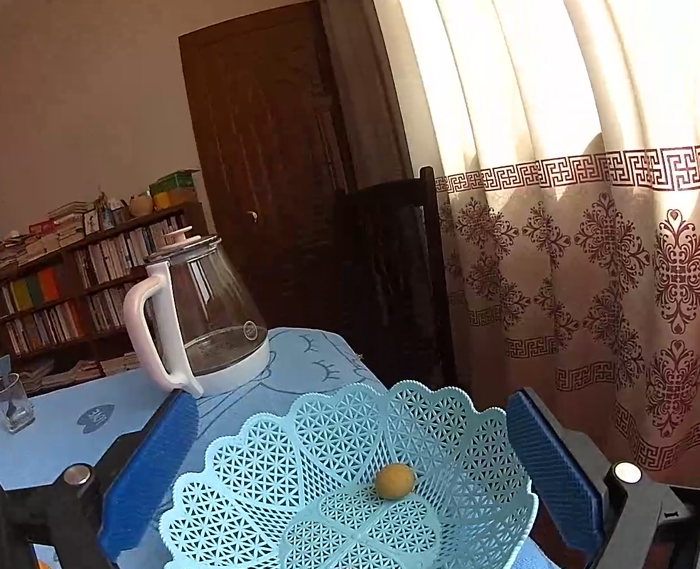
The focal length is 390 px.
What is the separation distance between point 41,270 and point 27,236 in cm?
23.0

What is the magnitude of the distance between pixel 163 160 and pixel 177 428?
6.987ft

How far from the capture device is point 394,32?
1.128m

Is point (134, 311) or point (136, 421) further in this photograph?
point (136, 421)

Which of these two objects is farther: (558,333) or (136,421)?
(558,333)

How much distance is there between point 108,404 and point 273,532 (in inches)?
15.01

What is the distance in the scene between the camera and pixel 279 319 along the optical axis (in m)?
2.110

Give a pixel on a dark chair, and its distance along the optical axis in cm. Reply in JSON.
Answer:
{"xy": [391, 282], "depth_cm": 133.5}

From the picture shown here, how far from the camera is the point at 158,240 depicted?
1.812m

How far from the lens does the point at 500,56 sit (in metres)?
0.655

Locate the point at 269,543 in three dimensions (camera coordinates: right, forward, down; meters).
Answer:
(-0.053, 0.208, 0.170)

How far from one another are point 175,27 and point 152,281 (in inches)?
85.12

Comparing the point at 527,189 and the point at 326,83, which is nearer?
the point at 527,189

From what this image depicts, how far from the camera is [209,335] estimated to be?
45.0 centimetres

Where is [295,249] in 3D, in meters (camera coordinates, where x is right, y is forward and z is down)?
(-0.295, 2.066, -0.192)

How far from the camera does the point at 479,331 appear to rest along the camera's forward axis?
3.596 feet

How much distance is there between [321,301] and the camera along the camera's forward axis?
2120 mm

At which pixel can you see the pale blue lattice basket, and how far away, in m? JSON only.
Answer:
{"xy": [228, 508], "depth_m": 0.220}

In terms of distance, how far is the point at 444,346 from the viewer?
121.2 centimetres
